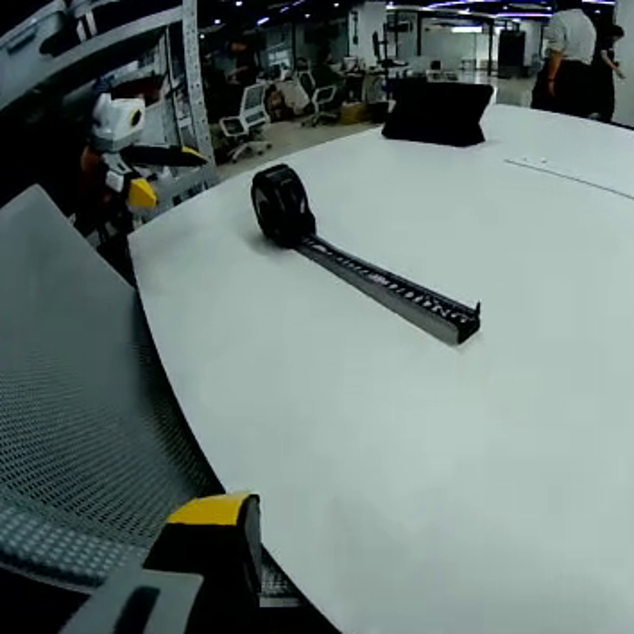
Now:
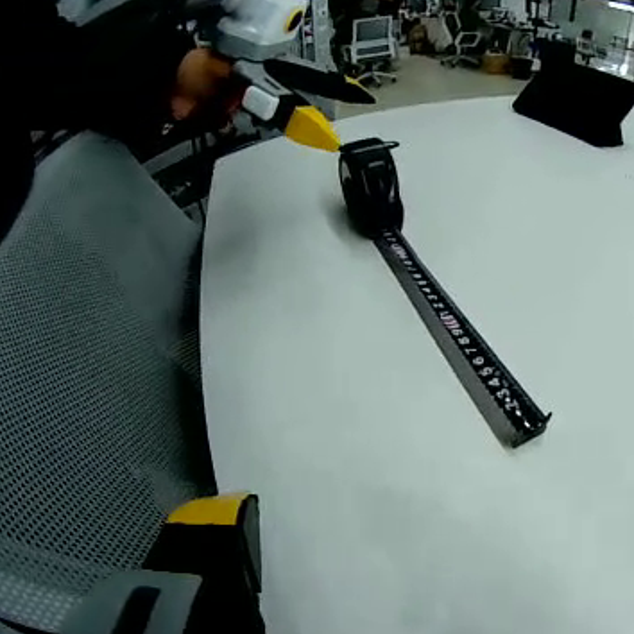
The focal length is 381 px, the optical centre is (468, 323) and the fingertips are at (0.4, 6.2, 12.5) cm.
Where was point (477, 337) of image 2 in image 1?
[403, 281]
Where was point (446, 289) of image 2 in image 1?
[367, 260]
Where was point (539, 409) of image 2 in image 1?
[468, 306]
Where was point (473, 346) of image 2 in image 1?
[402, 287]
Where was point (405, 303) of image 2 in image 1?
[336, 282]
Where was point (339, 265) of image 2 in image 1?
[269, 272]
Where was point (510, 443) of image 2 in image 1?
[454, 340]
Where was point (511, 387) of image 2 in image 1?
[441, 302]
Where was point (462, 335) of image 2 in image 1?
[391, 283]
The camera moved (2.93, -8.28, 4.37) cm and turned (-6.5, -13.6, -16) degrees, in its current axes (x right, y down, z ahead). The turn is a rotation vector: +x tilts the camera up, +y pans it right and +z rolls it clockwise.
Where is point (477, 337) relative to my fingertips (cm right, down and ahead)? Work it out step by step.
Same point in image 1: (403, 281)
Lens distortion: small
With the camera's turn undone = (403, 281) rotated by (6.5, 13.6, 16) degrees = (513, 233)
Parallax in y = 233 - 337 = -104 px
Pixels from centre = 233 - 323 = -90 px
Depth = (focal length × move down - pixels from centre × move ahead) / parallax = (381 × (-8.28) - (-90) × 4.37) / (-104) = (-3154.68 - (-393.3)) / (-104) = -2761.38 / (-104) = 26.6 cm
Right of the camera = (x - centre x) × depth / focal length = (477 - 468) × 26.6 / 381 = 0.6 cm
Down from the camera = (y - centre y) × depth / focal length = (337 - 323) × 26.6 / 381 = 1.0 cm
Offset = (right, down, depth) - fingertips = (0.6, 1.0, 26.6) - (0.4, 6.2, 12.5) = (0.2, -5.2, 14.1) cm
If I closed now, would that point be between the fingertips? no
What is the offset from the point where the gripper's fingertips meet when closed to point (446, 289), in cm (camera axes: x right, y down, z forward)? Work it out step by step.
Same point in image 1: (367, 260)
Lens distortion: small
With the camera's turn undone = (367, 260) rotated by (6.5, 13.6, 16) degrees = (484, 204)
Parallax in y = 204 - 289 = -85 px
Pixels from centre = 204 - 323 = -119 px
Depth = (focal length × move down - pixels from centre × move ahead) / parallax = (381 × (-8.28) - (-119) × 4.37) / (-85) = (-3154.68 - (-520.03)) / (-85) = -2634.65 / (-85) = 31.0 cm
Right of the camera = (x - centre x) × depth / focal length = (446 - 468) × 31.0 / 381 = -1.8 cm
Down from the camera = (y - centre y) × depth / focal length = (289 - 323) × 31.0 / 381 = -2.8 cm
Offset = (right, down, depth) - fingertips = (-1.8, -2.8, 31.0) - (0.4, 6.2, 12.5) = (-2.2, -9.0, 18.5) cm
If I closed now, would that point be between the fingertips? no
